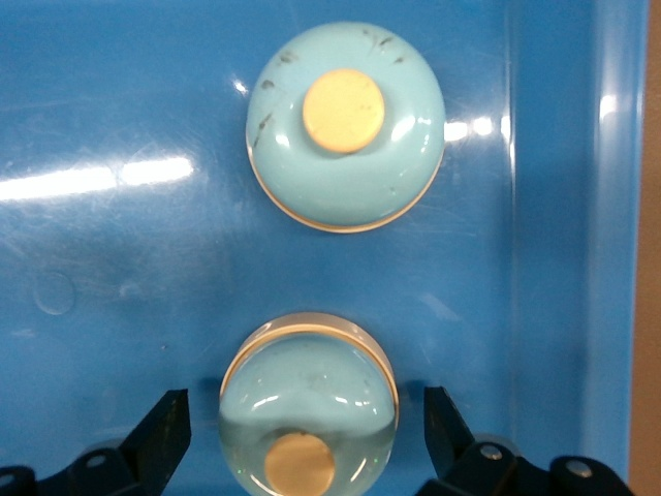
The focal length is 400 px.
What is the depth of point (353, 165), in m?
0.10
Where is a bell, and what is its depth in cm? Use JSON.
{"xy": [309, 397], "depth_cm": 11.5}
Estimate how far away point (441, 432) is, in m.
0.12
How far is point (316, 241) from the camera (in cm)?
14.4
